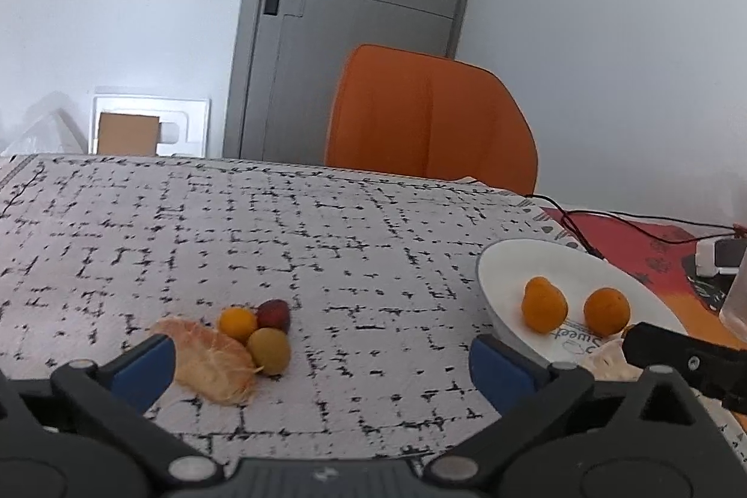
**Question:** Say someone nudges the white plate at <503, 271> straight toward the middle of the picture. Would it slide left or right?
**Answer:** Left

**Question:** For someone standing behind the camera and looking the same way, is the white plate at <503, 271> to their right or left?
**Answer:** Right

